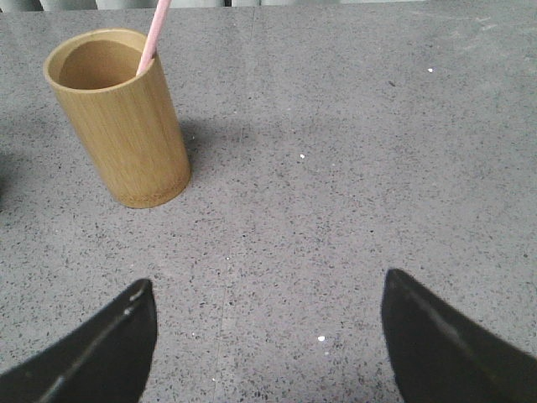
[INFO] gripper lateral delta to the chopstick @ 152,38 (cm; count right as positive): -8
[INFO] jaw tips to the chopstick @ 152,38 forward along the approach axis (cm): 20
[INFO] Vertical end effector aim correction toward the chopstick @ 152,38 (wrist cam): up
